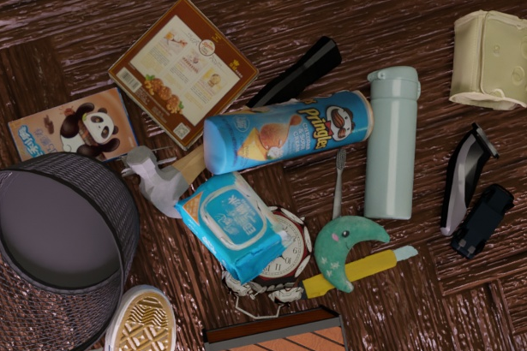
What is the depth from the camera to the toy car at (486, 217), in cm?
110.6
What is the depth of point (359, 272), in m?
1.091
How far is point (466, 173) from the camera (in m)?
1.066
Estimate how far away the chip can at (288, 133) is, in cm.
101.3
